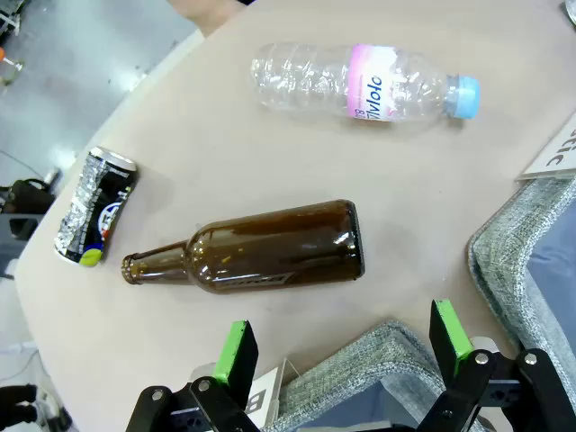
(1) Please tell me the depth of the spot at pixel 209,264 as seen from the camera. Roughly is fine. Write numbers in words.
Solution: Twenty-one centimetres.
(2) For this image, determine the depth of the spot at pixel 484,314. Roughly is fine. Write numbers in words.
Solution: Twenty-one centimetres.
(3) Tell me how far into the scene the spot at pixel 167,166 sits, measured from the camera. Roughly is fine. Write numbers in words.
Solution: Twenty-eight centimetres.
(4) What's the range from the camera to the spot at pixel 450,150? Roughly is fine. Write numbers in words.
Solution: Twenty-two centimetres.
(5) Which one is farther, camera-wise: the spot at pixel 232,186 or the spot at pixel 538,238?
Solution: The spot at pixel 232,186.
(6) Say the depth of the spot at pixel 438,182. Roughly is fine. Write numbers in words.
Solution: Twenty-two centimetres.
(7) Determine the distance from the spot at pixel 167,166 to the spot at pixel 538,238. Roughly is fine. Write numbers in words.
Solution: Twenty-nine centimetres.
